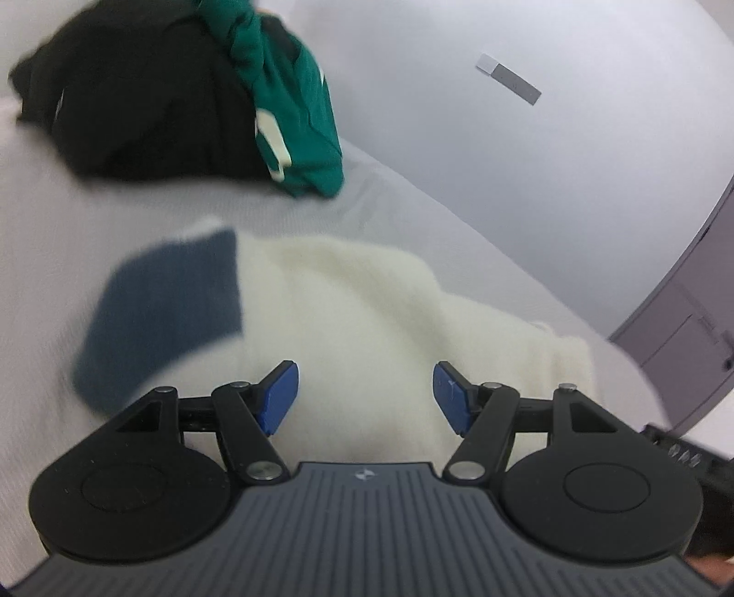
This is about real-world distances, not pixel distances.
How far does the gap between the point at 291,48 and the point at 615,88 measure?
1520 mm

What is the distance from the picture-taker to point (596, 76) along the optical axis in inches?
42.35

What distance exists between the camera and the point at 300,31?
133.2 cm

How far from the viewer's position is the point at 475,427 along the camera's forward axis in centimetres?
7.2

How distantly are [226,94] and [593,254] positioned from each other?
1.627m

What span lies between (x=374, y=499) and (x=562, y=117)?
1641 mm

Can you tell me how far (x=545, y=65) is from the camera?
113.9cm

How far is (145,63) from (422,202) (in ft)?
1.948

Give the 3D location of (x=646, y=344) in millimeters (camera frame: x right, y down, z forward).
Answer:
(1227, 264, 1153)

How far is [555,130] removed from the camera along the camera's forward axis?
1249 mm

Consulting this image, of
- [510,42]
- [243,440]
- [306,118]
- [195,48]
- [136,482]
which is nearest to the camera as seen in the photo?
[136,482]

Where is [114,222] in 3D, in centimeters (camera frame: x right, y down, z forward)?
(-25.1, -6.1, 25.2)

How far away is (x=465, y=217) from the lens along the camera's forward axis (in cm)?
153.0

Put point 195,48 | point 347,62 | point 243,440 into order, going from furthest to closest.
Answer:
point 347,62 → point 195,48 → point 243,440

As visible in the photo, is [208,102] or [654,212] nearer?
[208,102]

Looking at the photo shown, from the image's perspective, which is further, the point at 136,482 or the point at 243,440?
the point at 243,440

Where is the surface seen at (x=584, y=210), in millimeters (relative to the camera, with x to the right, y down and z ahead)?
(978, -351, 1338)

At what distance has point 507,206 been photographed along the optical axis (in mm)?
1454

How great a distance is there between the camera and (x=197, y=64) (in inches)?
11.56

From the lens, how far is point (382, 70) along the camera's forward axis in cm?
134.9

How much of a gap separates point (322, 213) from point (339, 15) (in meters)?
1.447

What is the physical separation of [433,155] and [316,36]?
85.9cm

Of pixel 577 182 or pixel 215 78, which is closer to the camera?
pixel 215 78
